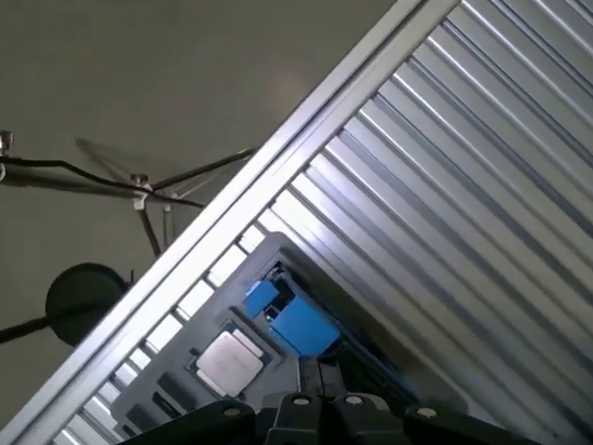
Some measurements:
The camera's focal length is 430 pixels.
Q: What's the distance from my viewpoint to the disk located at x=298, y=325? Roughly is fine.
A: 0.19 meters.
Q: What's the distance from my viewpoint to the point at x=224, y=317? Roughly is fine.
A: 0.33 meters.
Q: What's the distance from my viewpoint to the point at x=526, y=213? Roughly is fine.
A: 0.35 meters.
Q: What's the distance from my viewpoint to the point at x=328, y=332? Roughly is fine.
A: 0.19 meters.
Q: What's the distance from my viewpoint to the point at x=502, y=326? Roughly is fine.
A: 0.34 meters.
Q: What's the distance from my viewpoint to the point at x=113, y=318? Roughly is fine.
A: 0.34 meters.
